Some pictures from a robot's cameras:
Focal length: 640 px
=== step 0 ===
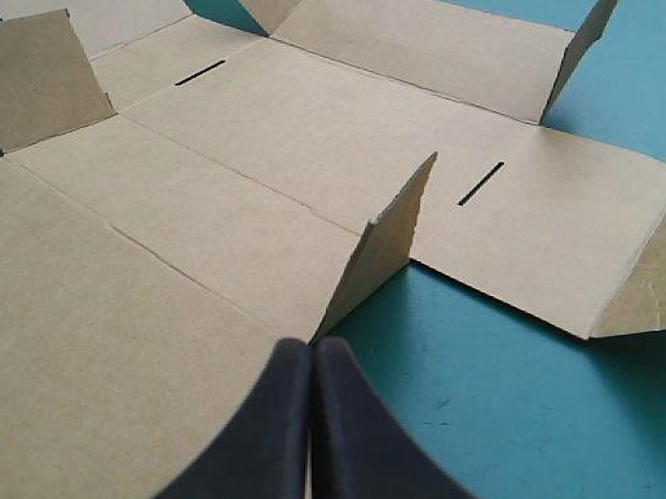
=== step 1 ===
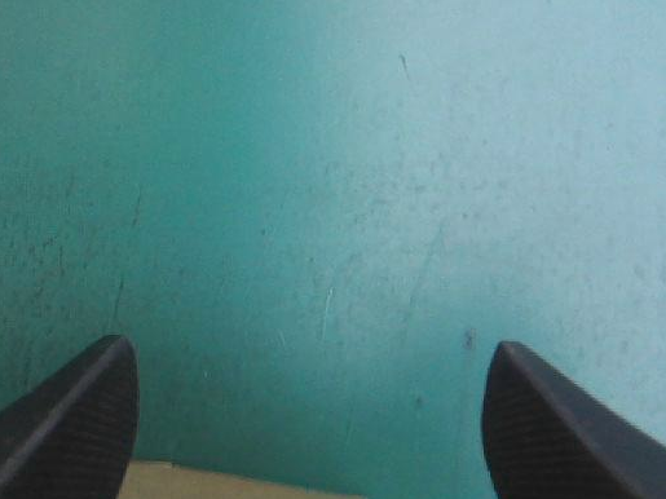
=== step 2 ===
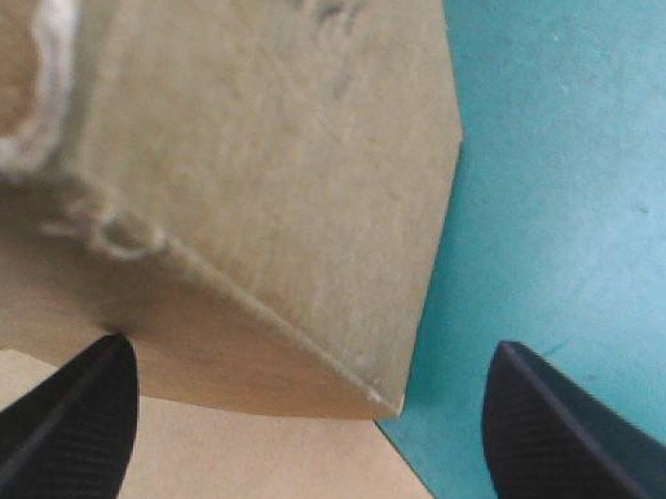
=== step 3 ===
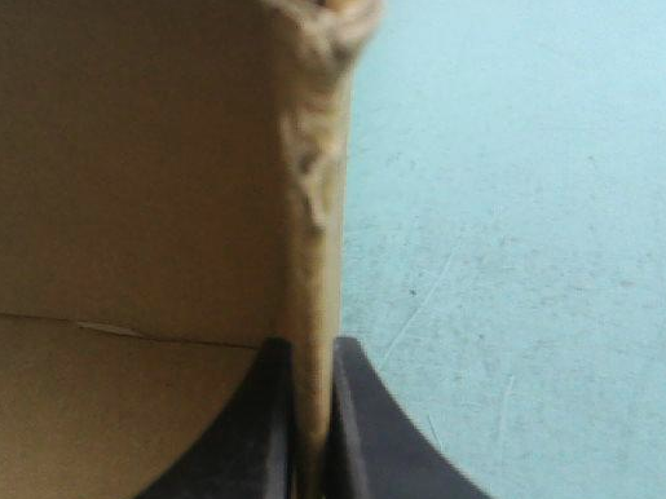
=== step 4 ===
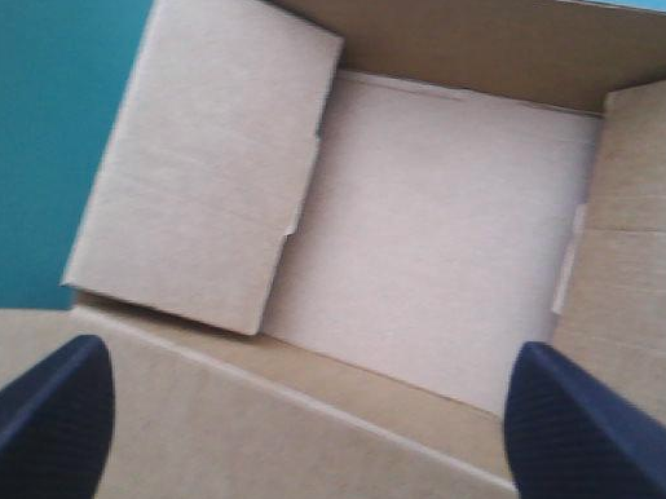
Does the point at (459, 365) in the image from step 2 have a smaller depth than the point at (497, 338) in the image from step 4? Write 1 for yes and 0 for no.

1

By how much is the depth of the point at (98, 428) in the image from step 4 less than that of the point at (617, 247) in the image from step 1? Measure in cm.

19cm

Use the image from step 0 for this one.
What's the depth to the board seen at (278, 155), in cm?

46cm

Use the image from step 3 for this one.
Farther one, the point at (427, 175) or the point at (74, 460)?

the point at (427, 175)

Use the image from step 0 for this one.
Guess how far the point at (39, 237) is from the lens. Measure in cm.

40cm

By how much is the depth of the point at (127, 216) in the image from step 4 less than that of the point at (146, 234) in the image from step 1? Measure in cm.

6cm

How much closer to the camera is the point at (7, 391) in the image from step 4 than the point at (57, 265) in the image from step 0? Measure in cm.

28cm

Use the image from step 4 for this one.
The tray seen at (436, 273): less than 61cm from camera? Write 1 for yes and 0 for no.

1

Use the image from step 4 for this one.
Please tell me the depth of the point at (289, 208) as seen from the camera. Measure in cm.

36cm

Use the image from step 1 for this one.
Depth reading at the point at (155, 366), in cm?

36cm

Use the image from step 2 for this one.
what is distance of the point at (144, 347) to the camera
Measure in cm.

14cm

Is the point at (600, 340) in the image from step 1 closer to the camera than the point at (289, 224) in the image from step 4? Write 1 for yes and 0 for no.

1

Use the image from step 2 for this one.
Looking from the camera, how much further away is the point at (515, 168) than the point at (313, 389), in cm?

6cm

